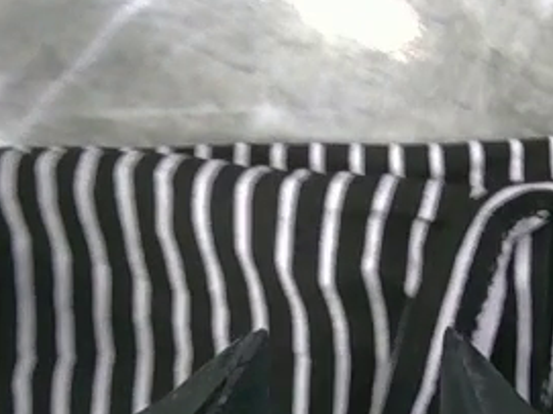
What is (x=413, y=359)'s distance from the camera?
19.0 centimetres

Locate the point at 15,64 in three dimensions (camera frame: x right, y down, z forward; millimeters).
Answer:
(-65, -36, 214)

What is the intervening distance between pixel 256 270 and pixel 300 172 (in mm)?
27

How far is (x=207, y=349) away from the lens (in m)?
0.206

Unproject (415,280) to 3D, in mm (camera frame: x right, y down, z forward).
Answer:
(34, 18, 193)

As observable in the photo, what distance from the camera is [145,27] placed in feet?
0.679

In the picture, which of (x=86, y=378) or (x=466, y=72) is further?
(x=86, y=378)

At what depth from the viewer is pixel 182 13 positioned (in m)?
0.205

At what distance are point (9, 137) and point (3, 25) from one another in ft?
0.092

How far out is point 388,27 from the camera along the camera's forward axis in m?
0.196

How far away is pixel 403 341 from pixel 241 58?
0.080 meters

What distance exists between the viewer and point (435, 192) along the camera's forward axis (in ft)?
0.632

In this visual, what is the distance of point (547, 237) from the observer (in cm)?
18.8

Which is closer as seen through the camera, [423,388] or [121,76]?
[423,388]

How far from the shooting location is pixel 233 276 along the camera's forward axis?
20.2cm

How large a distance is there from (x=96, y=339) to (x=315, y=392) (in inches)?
2.29

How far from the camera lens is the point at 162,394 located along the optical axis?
21.1 centimetres

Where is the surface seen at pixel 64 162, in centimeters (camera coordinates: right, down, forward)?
(-5.2, -1.1, 20.7)

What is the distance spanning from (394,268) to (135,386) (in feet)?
0.244

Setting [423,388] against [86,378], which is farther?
[86,378]

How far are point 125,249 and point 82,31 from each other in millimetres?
56
